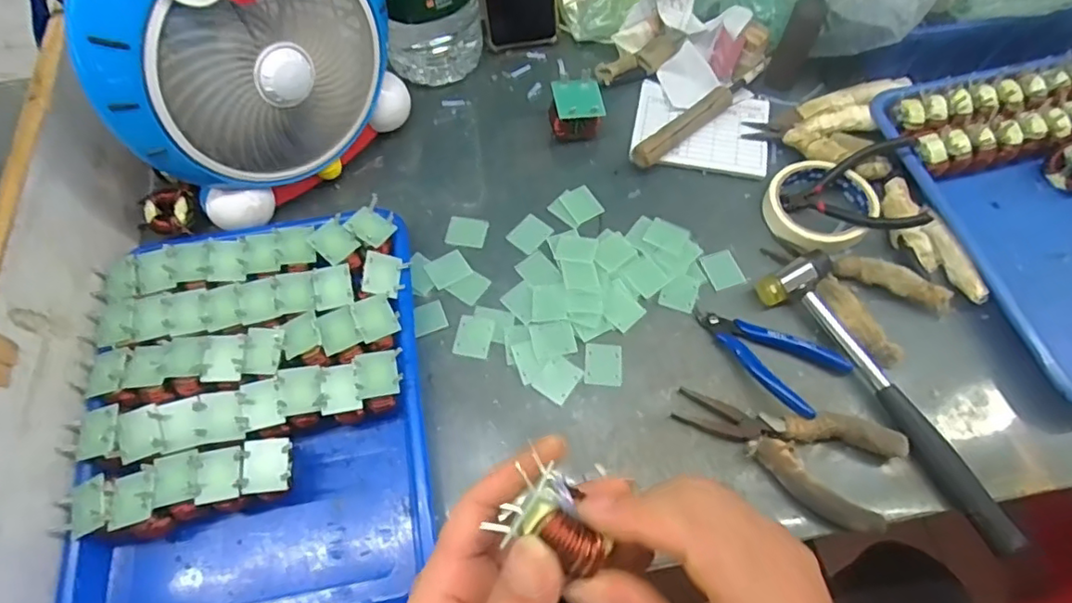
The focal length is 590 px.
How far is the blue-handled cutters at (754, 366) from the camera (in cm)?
46.9
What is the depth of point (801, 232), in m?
0.51
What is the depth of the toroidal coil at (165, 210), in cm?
53.1
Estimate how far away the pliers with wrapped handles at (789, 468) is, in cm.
43.2
